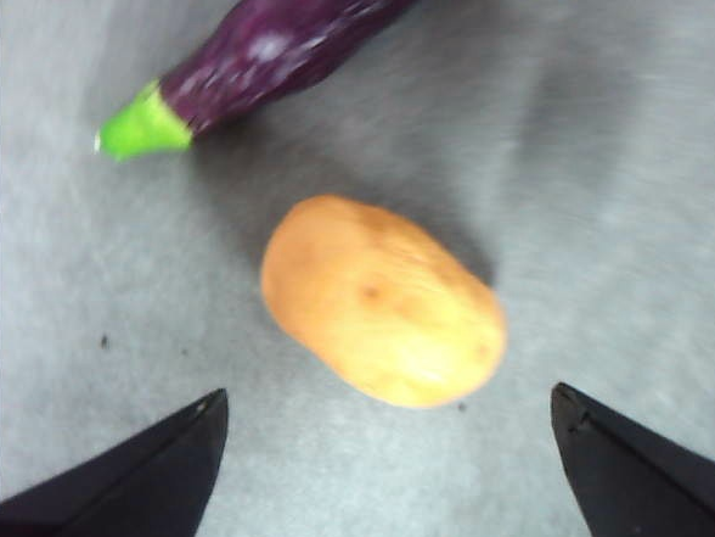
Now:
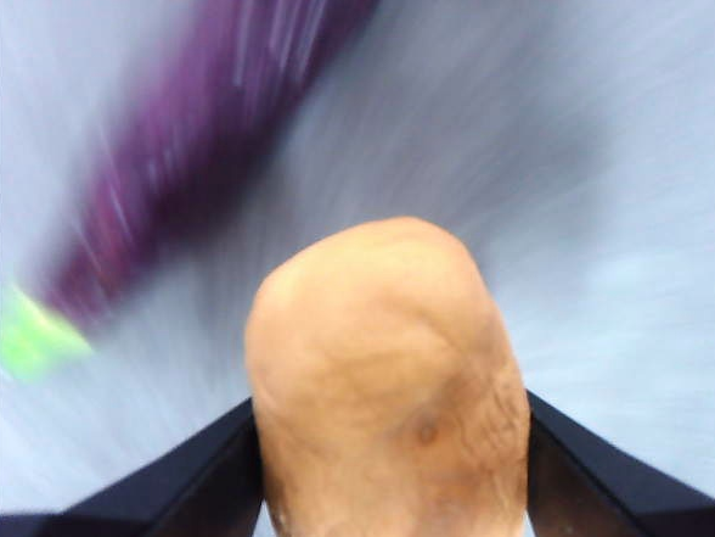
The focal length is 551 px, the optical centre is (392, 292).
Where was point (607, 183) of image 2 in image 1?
[643, 138]
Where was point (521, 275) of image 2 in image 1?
[552, 195]
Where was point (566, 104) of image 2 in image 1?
[632, 59]
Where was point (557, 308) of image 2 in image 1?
[572, 232]
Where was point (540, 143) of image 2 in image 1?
[602, 86]
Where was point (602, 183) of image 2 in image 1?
[639, 136]
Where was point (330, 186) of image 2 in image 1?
[421, 67]
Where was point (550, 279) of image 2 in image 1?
[574, 206]
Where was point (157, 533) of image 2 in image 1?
on the gripper
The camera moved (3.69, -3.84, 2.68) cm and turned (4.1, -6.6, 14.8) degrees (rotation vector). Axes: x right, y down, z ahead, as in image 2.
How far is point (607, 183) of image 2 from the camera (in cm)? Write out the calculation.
Same point in image 1: (643, 138)
Lens distortion: small
Corrected for the turn = (643, 138) rotated by (-4.1, 6.6, -14.8) degrees = (671, 103)
Shift in y = 103 - 183 = -80 px
Pixels from centre = 103 - 292 = -189 px
Depth = (focal length * move down - pixels from centre * move ahead) / shift = (551 * (-3.84) - (-189) * 2.68) / (-80) = (-2115.84 - (-506.52)) / (-80) = -1609.32 / (-80) = 20.1 cm
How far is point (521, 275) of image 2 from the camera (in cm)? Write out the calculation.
Same point in image 1: (552, 195)
Lens distortion: small
Corrected for the turn = (552, 195) rotated by (-4.1, 6.6, -14.8) degrees = (594, 185)
Shift in y = 185 - 275 = -90 px
Pixels from centre = 185 - 292 = -107 px
Depth = (focal length * move down - pixels from centre * move ahead) / shift = (551 * (-3.84) - (-107) * 2.68) / (-90) = (-2115.84 - (-286.76)) / (-90) = -1829.08 / (-90) = 20.3 cm
